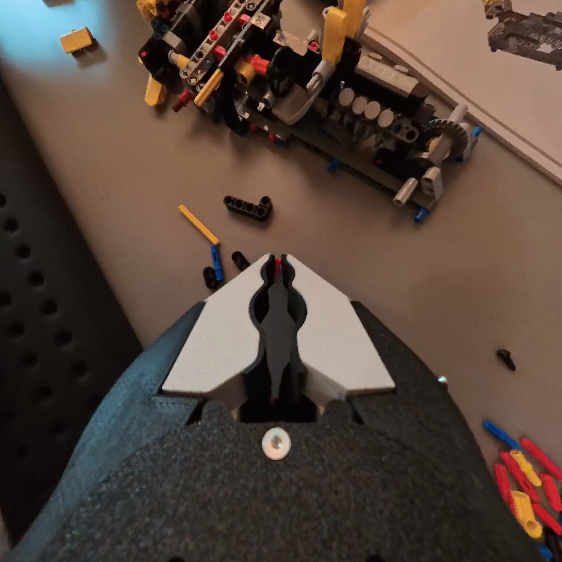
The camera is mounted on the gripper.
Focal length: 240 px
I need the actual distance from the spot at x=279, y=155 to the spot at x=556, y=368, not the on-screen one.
Around 213 mm.
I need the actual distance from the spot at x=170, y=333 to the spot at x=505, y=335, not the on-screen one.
Around 179 mm.
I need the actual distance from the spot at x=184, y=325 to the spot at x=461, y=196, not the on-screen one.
Around 181 mm.
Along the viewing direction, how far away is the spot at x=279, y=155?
I'd estimate 169 mm.
